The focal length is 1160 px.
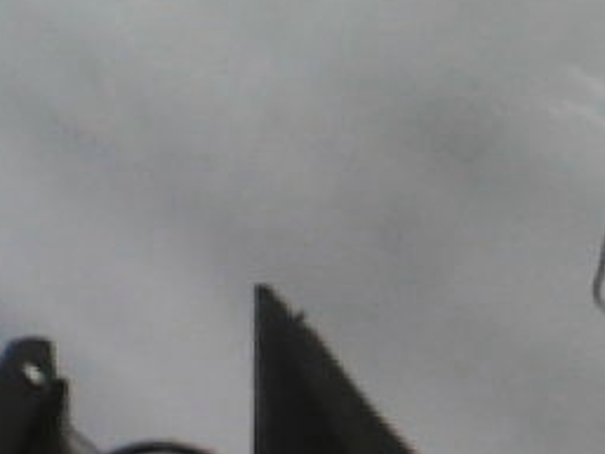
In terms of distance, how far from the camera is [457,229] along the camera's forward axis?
0.976 feet

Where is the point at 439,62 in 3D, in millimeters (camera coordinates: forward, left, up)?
(265, -31, 37)

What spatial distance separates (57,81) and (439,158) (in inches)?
5.15

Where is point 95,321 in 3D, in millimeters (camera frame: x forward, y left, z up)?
(440, 78, -36)

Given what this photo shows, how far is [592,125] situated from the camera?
254 millimetres

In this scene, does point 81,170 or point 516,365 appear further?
point 81,170

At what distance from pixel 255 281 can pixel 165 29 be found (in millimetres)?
90

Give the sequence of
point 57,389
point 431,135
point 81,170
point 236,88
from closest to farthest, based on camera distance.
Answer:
point 57,389 < point 431,135 < point 236,88 < point 81,170

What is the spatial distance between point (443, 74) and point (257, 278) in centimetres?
11.6

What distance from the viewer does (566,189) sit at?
0.270m

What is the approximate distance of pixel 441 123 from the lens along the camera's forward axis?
0.911 ft

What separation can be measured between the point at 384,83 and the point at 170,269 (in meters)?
0.134

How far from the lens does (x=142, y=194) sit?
1.204 feet

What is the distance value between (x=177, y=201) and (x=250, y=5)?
0.296 feet

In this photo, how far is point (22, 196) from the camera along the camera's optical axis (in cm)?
41.2

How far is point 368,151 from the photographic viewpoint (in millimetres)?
297

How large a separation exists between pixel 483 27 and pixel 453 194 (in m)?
0.051

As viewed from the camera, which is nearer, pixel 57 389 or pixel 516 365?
pixel 57 389

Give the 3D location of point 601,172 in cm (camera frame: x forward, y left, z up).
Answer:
(26.2, -6.4, 1.2)

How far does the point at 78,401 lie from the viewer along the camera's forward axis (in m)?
0.494

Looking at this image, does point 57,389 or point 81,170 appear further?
point 81,170

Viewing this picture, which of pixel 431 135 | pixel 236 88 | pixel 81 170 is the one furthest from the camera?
pixel 81 170

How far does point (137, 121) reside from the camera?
343 millimetres
